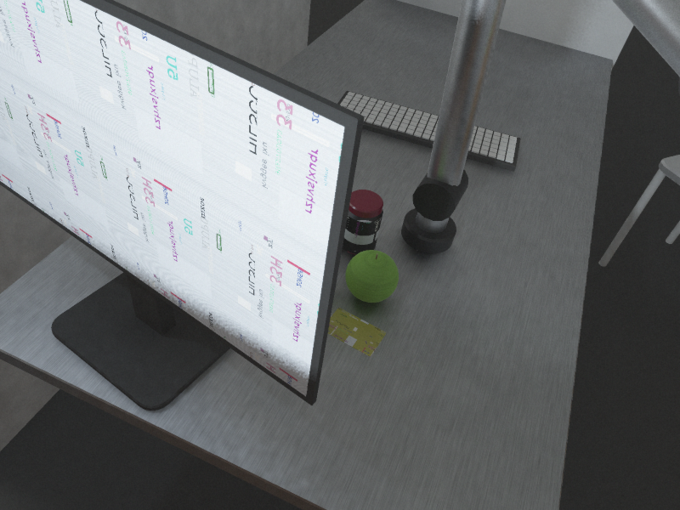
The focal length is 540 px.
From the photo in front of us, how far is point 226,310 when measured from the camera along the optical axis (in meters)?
0.59

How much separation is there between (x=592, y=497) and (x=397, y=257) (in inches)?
36.61

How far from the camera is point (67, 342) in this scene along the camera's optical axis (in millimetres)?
743

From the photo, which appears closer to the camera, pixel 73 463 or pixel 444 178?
pixel 444 178

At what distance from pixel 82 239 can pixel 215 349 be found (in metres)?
0.23

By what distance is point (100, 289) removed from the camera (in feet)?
2.67

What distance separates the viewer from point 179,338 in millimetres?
769

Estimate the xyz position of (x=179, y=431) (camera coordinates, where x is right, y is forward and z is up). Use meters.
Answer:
(-0.201, 0.683, -0.222)

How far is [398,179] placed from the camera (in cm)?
112.1

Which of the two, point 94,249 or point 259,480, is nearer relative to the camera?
point 259,480

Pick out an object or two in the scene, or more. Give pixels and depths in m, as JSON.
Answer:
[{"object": "monitor", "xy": [177, 193], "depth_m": 0.523}, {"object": "jar", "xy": [363, 221], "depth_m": 0.887}, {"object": "keyboard", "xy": [424, 129], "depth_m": 1.249}, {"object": "card", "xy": [355, 331], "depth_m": 0.827}]

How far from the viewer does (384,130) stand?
122.9 centimetres

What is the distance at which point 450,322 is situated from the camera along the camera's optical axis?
86.3 centimetres

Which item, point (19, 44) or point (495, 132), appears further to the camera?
point (495, 132)

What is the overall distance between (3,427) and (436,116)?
4.119 ft

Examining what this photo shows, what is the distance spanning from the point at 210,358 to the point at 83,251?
1.002 ft

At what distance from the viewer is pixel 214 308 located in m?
0.61

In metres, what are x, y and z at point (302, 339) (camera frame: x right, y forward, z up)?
(-0.037, 0.534, -0.083)
